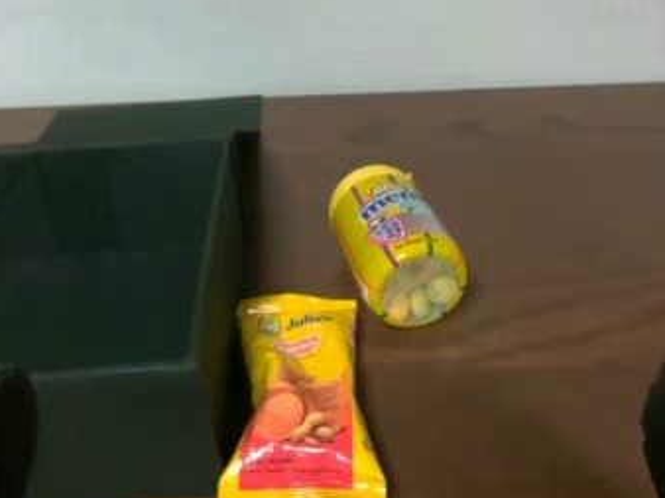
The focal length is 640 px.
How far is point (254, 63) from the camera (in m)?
0.61
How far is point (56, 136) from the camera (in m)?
0.57
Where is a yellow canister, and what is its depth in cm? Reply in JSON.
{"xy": [404, 252], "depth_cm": 31.2}
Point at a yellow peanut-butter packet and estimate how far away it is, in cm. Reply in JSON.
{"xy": [303, 469], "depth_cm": 24.9}
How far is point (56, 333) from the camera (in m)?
0.35
